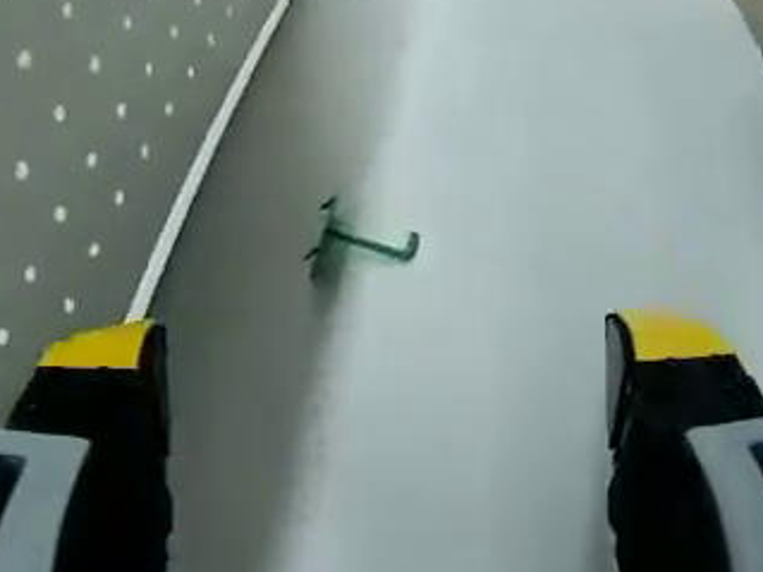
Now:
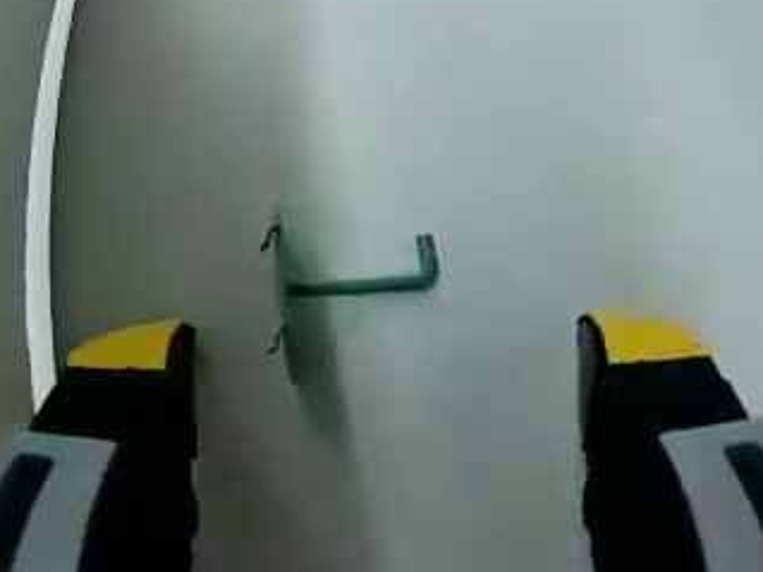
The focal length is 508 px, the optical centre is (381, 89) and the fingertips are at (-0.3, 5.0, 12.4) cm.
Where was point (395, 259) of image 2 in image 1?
[393, 238]
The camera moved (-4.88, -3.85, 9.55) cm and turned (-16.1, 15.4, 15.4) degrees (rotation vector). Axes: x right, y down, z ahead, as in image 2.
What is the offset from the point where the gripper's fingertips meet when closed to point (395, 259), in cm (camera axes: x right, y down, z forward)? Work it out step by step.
In image 1: (393, 238)
Lens distortion: small
Corrected for the turn = (393, 238) rotated by (16.1, -15.4, -15.4) degrees = (277, 104)
Disparity in y = 104 − 259 = -155 px
Pixels from centre = 104 − 89 = 15 px
Depth = (focal length × move down − pixels from centre × move ahead) / disparity = (508 × (-3.85) − 15 × 9.55) / (-155) = (-1955.8 − 143.25) / (-155) = -2099.05 / (-155) = 13.5 cm
Right of the camera ≈ 0.4 cm
Down from the camera ≈ 4.7 cm
Offset = (right, down, depth) − fingertips = (0.4, 4.7, 13.5) − (-0.3, 5.0, 12.4) = (0.7, -0.3, 1.1) cm
Is that point where the fingertips would close? maybe
